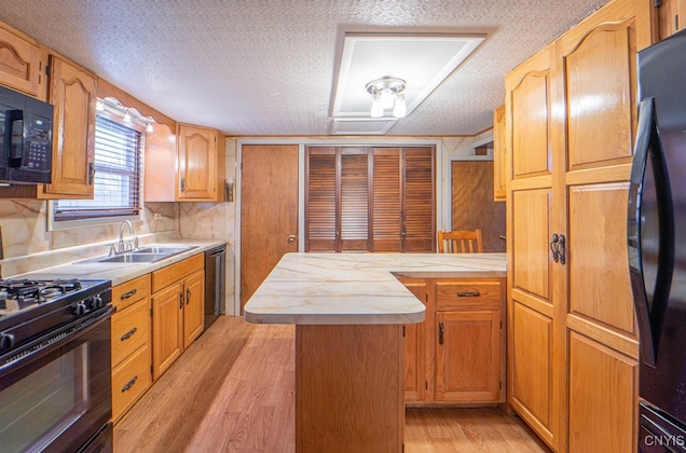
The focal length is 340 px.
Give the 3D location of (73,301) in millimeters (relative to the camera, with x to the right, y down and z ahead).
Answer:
(-1177, 328, 1487)

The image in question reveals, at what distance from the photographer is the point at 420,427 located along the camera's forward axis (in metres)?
2.00

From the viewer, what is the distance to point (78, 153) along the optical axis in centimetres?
207

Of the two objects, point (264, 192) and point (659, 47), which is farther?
point (264, 192)

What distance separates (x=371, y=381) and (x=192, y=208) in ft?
11.5

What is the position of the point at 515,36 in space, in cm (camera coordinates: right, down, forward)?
(88, -97, 174)

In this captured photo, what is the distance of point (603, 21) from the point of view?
52.5 inches

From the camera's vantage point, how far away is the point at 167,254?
289 centimetres

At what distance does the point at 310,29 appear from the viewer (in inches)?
66.0

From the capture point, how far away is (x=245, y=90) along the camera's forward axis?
2522 millimetres

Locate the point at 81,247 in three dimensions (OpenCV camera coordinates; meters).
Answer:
(-1.95, 0.16, 2.53)

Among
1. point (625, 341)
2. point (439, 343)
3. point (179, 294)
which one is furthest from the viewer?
point (179, 294)

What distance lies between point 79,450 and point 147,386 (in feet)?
2.87

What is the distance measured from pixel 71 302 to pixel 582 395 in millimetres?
2245

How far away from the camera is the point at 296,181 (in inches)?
162

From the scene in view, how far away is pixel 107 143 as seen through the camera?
2.89m

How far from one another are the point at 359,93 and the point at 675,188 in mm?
2046

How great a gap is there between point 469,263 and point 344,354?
1346 millimetres

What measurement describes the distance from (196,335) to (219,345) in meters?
0.24

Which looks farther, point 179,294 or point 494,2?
point 179,294

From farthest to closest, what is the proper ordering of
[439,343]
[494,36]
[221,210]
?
[221,210] → [439,343] → [494,36]

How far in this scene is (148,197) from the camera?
346 centimetres
